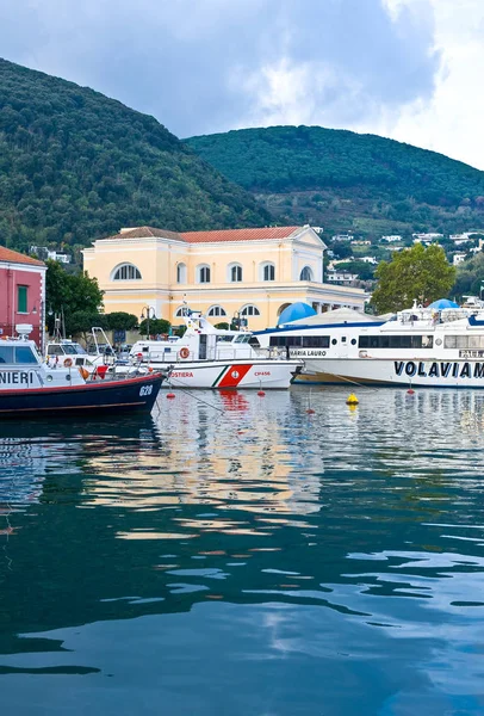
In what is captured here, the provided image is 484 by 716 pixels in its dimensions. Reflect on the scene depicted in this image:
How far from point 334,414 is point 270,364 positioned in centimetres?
1378

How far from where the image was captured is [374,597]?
8922 millimetres

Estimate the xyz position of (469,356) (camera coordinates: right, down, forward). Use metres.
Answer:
(11.68, -0.09, 49.09)

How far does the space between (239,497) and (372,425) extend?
13.3 metres

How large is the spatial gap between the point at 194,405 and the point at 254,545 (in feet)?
79.3

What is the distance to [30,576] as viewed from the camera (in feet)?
31.4

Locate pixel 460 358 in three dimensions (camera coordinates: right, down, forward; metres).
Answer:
(11.28, 0.03, 49.22)

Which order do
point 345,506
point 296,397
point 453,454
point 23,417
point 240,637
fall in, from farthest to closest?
1. point 296,397
2. point 23,417
3. point 453,454
4. point 345,506
5. point 240,637

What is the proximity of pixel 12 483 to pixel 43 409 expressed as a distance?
10.5 m

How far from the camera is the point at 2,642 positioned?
7.65 metres

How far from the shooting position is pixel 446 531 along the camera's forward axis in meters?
12.1

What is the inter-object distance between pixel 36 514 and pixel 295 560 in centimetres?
424

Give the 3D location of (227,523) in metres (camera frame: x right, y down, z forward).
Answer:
(-0.19, 2.13, 12.31)

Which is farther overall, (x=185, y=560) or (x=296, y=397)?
(x=296, y=397)

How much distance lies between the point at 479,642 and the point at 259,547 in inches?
146

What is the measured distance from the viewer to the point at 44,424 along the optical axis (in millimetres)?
25344

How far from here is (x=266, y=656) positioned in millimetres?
7379

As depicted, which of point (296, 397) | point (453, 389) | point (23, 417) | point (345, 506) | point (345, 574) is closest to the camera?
point (345, 574)

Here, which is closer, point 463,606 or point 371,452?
point 463,606

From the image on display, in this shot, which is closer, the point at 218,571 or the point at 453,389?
the point at 218,571

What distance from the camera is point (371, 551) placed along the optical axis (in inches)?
427

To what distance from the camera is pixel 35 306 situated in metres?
56.1

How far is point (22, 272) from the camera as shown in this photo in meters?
54.8
